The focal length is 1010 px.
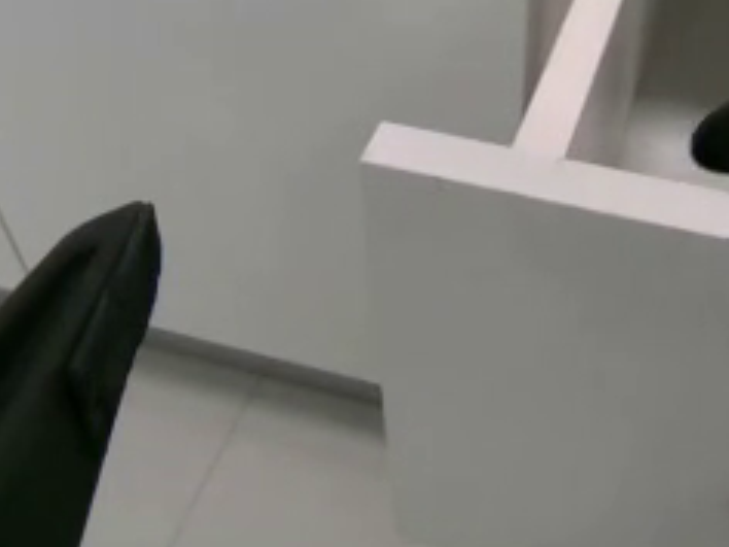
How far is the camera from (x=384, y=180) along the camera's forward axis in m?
0.26

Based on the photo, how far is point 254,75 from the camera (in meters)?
0.54

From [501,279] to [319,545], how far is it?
50.5 cm

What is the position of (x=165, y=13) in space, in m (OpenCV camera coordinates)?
(-0.101, -0.134, 0.535)

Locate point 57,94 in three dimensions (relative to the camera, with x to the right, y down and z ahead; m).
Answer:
(-0.175, -0.104, 0.605)

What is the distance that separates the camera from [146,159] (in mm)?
618

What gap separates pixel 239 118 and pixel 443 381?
0.979ft

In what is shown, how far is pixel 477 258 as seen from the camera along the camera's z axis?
264mm

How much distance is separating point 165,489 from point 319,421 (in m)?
0.12

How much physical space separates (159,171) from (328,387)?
0.26 meters

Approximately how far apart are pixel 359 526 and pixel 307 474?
0.194 ft

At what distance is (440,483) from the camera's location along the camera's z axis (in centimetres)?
35.4

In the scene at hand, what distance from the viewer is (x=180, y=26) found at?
21.14 inches

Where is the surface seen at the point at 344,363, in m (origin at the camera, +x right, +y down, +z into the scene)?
(-0.012, 0.060, 0.688)

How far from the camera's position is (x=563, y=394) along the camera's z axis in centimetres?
29.4

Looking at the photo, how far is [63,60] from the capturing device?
585 mm

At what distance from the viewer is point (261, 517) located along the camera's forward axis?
0.74m
